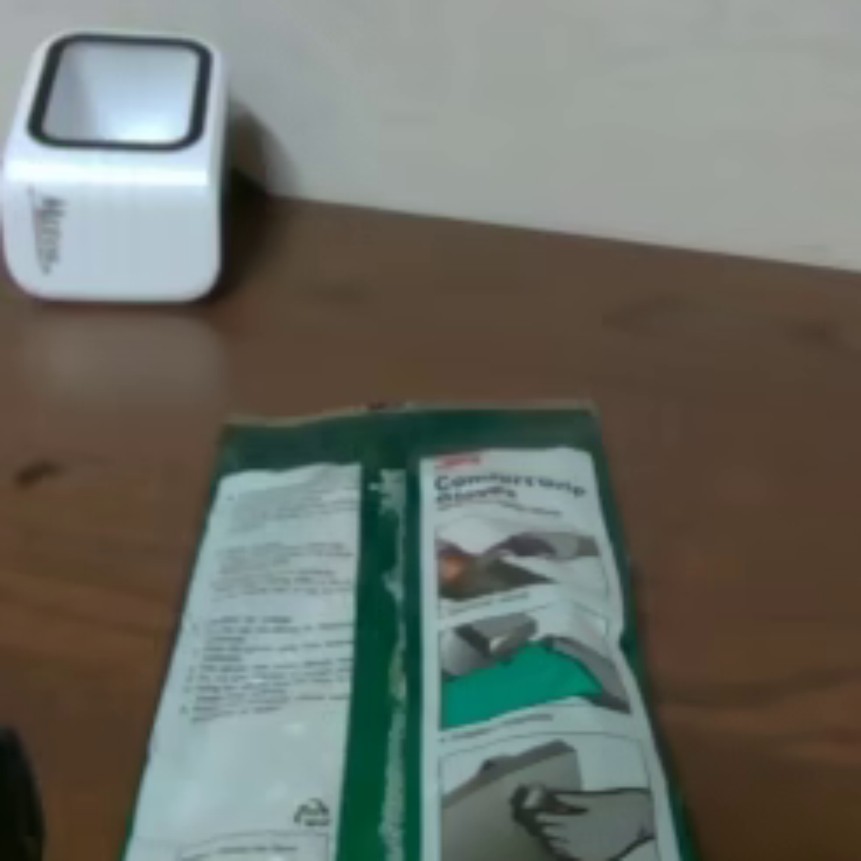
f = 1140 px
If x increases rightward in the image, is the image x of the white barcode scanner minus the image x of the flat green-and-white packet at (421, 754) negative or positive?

negative

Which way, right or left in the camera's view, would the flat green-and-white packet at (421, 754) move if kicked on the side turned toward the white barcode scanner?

right

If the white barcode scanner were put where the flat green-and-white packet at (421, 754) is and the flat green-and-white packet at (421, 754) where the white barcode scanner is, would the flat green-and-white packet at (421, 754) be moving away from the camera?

yes

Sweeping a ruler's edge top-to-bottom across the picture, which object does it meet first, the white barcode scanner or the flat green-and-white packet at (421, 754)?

the white barcode scanner

